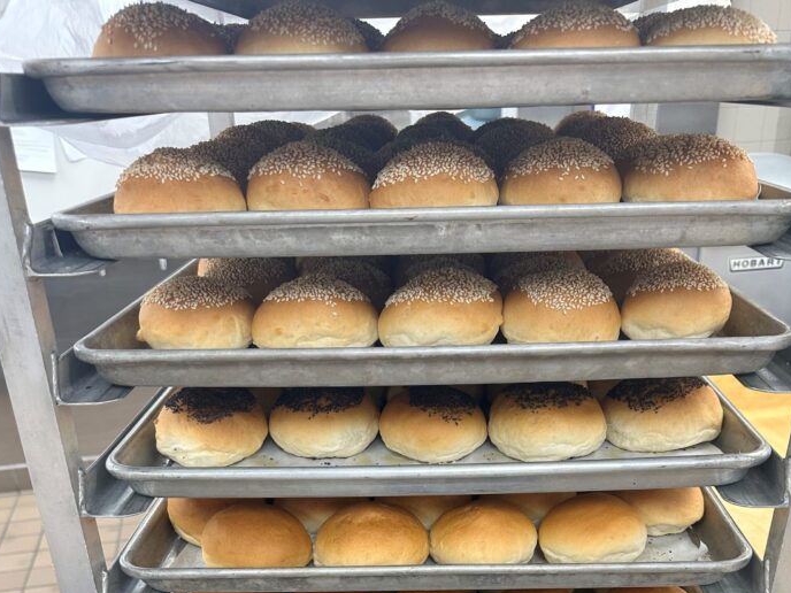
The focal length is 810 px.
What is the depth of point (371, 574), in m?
0.553
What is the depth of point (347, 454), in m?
0.584
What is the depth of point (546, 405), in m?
0.571
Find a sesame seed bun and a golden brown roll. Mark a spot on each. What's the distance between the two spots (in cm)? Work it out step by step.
Sesame seed bun: at (315, 315), depth ≈ 55.1 cm
Golden brown roll: at (686, 170), depth ≈ 53.7 cm
Difference across the image ≈ 26.5 cm
Depth difference = 55.1 - 53.7 = 1.4 cm
Total distance = √(difference across the image² + depth difference²) = √(26.5² + 1.4²) = 26.5 cm
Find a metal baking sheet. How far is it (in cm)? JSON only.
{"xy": [427, 76], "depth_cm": 45.0}
